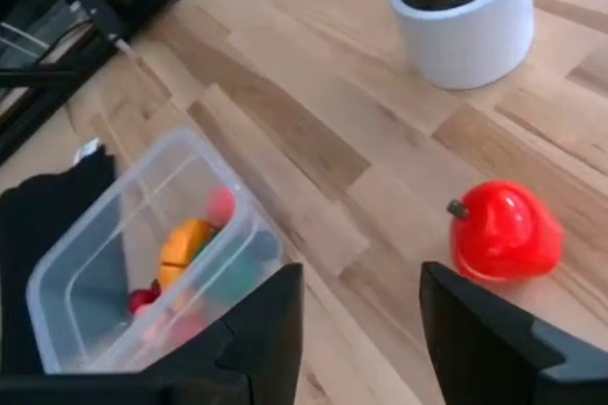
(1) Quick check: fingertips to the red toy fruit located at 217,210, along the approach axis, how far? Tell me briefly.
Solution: Around 23.5 cm to go.
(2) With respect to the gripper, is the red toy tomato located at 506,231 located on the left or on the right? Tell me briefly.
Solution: Right, I think.
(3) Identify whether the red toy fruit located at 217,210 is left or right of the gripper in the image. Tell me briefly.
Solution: Left, I think.
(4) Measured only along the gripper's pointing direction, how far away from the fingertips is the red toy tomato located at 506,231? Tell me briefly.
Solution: Around 11.7 cm forward.
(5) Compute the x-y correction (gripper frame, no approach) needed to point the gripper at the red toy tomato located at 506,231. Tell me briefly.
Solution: You'd move 8.5 cm right and 3.9 cm down.
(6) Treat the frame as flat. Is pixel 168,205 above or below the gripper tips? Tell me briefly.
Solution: Pixel 168,205 appears above the gripper tips in the frame.
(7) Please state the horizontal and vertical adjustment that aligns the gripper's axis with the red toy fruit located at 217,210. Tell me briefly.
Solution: It's 9.6 cm left and 7.2 cm down.
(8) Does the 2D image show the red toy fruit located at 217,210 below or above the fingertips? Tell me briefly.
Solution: In the 2D image, the red toy fruit located at 217,210 is above the fingertips.
